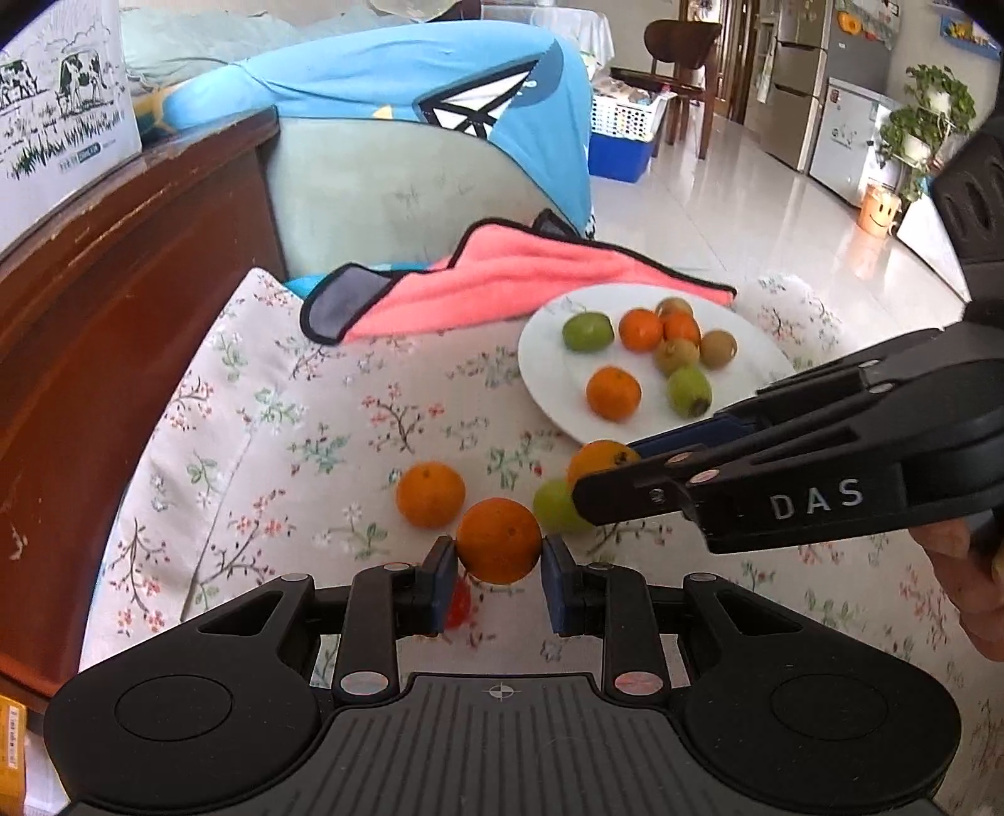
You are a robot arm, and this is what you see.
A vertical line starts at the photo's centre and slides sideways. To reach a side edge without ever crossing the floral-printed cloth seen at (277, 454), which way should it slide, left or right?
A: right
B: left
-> A
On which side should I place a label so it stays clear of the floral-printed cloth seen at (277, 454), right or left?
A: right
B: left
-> A
